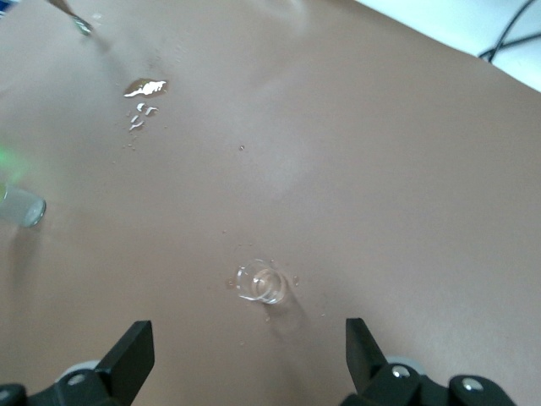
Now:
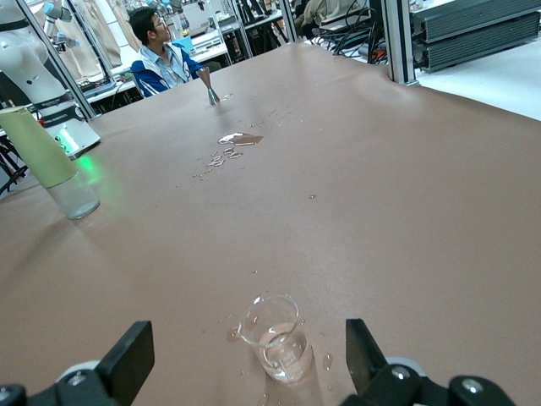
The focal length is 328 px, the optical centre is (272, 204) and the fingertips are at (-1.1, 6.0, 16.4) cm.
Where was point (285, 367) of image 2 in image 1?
[274, 296]
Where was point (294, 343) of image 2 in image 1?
[272, 277]
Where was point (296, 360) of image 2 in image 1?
[278, 291]
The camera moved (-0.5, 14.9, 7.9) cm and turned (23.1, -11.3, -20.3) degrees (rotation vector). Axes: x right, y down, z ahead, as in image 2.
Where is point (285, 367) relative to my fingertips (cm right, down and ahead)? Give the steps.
Match in image 1: (274, 296)
Lens distortion: small
Without the rotation = (274, 296) rotated by (-23.1, 11.3, 20.3) degrees = (279, 473)
Parallax in y = 473 - 367 = 106 px
Pixels from centre = 473 - 204 = 269 px
Depth = (focal length * move down - pixels from centre * move ahead) / parallax = (328 * 14.9 - 269 * 7.9) / 106 = (4887.2 - 2125.1) / 106 = 2762.1 / 106 = 26.1 cm
Right of the camera = (x - centre x) * depth / focal length = (285 - 272) * 26.1 / 328 = 1.0 cm
Down from the camera = (y - centre y) * depth / focal length = (367 - 204) * 26.1 / 328 = 13.0 cm
From the fingertips = (right, down, depth) - fingertips = (1.0, 13.0, 26.1) - (-1.1, 6.0, 16.4) = (2.1, 7.0, 9.7) cm
Between the fingers? no
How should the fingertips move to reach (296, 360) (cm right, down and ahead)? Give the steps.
Match in image 1: (278, 291)
Lens distortion: small
Without the rotation = (278, 291) rotated by (-23.1, 11.3, 20.3) degrees = (286, 468)
Parallax in y = 468 - 360 = 108 px
Pixels from centre = 468 - 204 = 264 px
Depth = (focal length * move down - pixels from centre * move ahead) / parallax = (328 * 14.9 - 264 * 7.9) / 108 = (4887.2 - 2085.6) / 108 = 2801.6 / 108 = 25.9 cm
Right of the camera = (x - centre x) * depth / focal length = (296 - 272) * 25.9 / 328 = 1.9 cm
Down from the camera = (y - centre y) * depth / focal length = (360 - 204) * 25.9 / 328 = 12.3 cm
From the fingertips = (right, down, depth) - fingertips = (1.9, 12.3, 25.9) - (-1.1, 6.0, 16.4) = (3.0, 6.3, 9.5) cm
Between the fingers? no
